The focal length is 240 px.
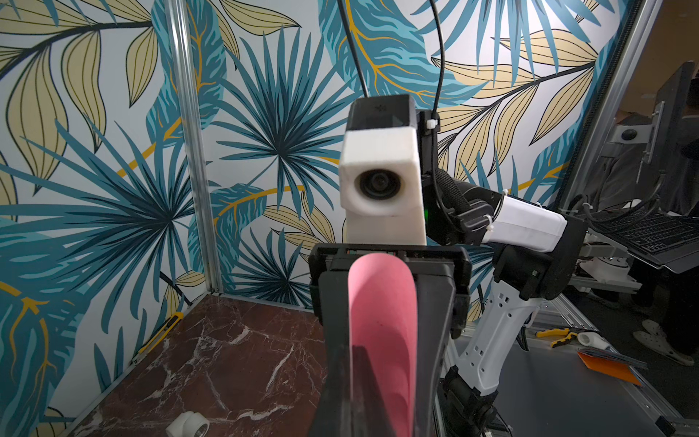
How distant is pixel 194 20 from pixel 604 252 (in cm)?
124.2

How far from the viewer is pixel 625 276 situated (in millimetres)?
1034

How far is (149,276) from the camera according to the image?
0.65 meters

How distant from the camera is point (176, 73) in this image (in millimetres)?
645

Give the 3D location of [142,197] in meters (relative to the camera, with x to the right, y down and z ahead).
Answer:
(-0.512, -0.046, 0.603)

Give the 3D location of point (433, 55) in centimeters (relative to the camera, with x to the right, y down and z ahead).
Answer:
(19.8, -35.8, 57.3)

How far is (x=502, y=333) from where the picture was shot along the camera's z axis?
1.395 ft

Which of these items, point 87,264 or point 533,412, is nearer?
point 87,264

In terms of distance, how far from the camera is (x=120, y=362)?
23.08 inches

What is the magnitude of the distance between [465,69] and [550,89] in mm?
204

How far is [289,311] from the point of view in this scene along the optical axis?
2.614 ft

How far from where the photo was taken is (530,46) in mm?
547

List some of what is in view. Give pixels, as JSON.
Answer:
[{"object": "white pipe elbow", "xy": [188, 425]}]

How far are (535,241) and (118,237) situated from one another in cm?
81.8

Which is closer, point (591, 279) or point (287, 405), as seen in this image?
point (287, 405)

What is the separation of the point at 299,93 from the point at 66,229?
551mm

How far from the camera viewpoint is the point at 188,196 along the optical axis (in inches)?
29.47

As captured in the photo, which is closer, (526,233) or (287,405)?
(526,233)
